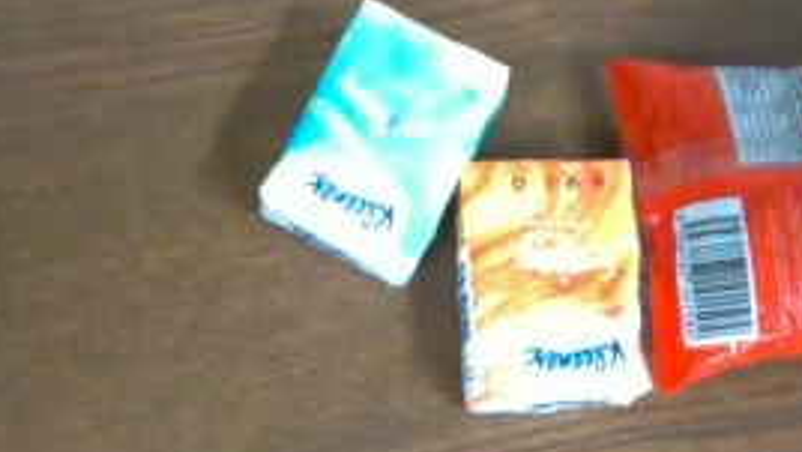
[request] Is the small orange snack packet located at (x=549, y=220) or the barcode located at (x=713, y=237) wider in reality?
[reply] the small orange snack packet
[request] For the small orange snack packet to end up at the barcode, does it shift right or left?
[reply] right
